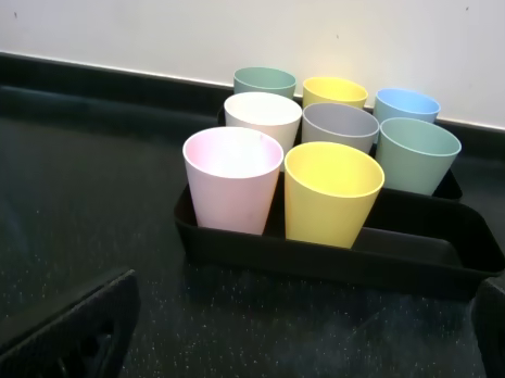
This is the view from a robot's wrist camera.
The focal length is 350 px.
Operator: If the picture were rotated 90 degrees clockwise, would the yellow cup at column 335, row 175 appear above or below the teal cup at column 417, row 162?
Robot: Above.
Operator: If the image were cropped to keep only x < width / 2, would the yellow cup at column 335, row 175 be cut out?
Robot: Yes.
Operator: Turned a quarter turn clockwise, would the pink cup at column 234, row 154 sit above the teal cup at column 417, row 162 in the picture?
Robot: Yes.
